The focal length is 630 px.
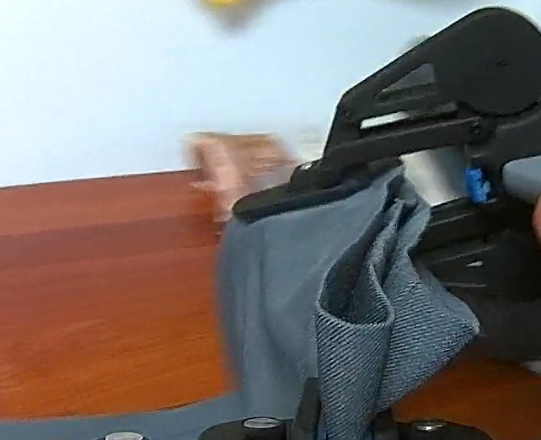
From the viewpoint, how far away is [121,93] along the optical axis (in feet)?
2.12

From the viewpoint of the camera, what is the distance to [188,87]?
2.214 feet

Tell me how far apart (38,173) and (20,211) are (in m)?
0.07

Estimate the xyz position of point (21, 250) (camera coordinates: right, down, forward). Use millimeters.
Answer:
(-222, 25, 528)

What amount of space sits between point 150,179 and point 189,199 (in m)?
0.07

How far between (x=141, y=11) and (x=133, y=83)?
78 mm

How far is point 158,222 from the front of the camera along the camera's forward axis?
0.60 m

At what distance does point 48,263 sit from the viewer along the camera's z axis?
20.35 inches

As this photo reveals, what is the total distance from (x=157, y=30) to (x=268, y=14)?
0.413 feet

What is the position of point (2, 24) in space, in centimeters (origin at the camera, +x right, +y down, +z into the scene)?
(-26.8, -19.2, 56.0)

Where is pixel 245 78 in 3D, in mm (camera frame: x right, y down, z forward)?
(-30, -159, 699)

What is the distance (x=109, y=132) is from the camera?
66.1 centimetres

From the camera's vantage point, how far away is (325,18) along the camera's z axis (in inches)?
27.51

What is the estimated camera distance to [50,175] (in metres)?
0.65

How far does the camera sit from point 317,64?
72.5cm

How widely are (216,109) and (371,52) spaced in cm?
20.5

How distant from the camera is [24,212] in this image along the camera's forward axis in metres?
0.59
